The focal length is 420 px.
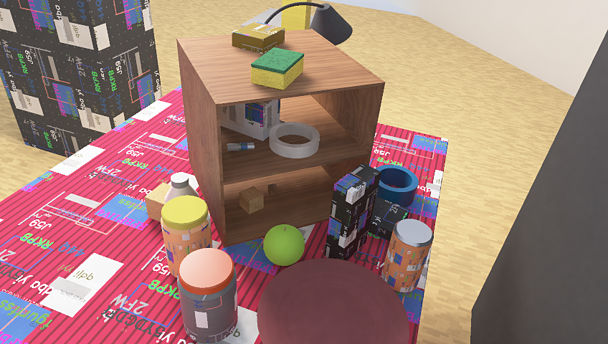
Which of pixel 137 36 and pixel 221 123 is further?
pixel 137 36

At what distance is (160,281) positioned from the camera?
728mm

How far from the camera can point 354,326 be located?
0.68m

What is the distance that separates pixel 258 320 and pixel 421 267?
0.937ft

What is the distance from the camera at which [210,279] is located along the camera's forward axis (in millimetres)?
580

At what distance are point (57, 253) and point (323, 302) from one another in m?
0.49

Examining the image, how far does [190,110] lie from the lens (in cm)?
85.7

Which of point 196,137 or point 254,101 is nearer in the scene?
point 254,101

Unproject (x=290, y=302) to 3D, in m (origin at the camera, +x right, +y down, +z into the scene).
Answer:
(-0.022, 0.218, 0.706)

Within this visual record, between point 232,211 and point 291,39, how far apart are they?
15.01 inches

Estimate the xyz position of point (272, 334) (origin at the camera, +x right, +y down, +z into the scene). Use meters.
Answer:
(-0.049, 0.248, 0.644)

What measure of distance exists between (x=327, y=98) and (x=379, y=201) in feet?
0.84

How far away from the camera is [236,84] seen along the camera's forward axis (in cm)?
68.7

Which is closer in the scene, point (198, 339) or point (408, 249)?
point (198, 339)

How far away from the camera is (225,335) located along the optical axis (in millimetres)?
640

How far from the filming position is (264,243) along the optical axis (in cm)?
75.9

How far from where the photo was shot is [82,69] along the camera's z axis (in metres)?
1.75
